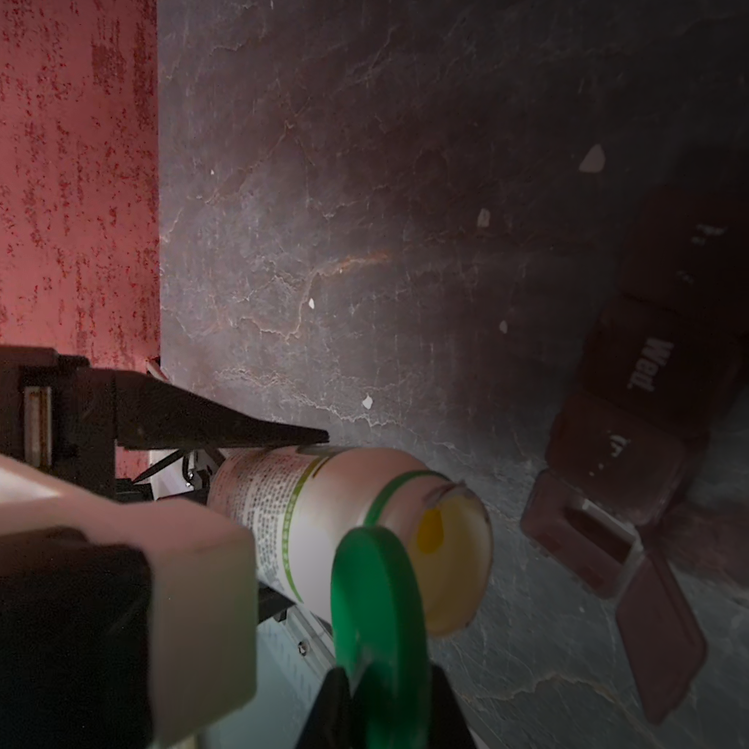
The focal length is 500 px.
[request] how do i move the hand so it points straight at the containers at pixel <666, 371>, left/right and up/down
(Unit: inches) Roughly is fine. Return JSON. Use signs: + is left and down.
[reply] {"left_in": -3, "down_in": -1}
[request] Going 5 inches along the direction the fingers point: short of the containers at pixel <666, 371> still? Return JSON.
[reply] {"estimate": false}
